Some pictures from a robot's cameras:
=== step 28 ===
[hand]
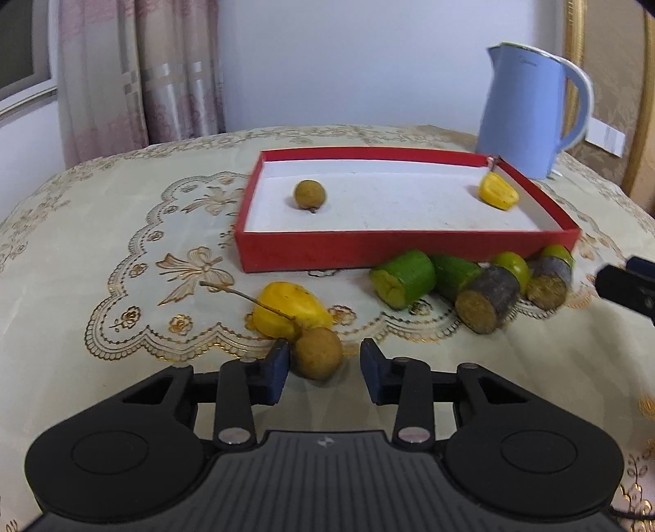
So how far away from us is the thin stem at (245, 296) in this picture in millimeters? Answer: Approx. 205 millimetres.
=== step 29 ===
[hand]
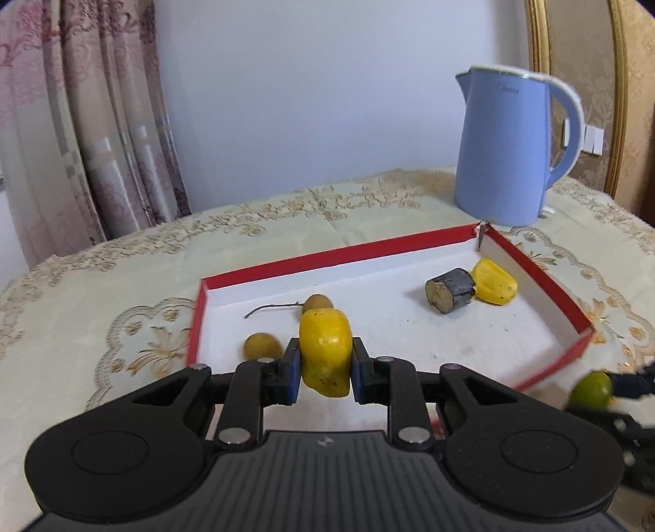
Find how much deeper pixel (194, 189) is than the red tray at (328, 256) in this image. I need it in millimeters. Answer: Approx. 855 millimetres.
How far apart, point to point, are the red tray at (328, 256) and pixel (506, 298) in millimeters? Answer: Approx. 181 millimetres.
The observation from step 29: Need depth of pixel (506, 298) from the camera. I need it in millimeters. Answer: Approx. 254 millimetres.
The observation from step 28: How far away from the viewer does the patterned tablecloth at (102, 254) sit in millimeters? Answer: Approx. 243 millimetres.
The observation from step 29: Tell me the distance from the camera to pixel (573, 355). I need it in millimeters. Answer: Approx. 175 millimetres.
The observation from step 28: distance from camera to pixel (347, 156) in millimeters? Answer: Approx. 356 millimetres.
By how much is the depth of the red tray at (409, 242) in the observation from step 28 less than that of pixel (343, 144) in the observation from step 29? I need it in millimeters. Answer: 811 millimetres.
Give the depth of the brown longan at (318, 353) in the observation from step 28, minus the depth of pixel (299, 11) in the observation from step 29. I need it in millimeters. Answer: -593 millimetres.
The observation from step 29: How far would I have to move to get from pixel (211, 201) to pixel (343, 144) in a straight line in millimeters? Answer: Approx. 581 millimetres.
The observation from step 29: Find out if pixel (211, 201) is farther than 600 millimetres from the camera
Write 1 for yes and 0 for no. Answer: 1
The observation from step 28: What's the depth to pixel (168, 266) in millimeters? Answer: Approx. 230 millimetres.
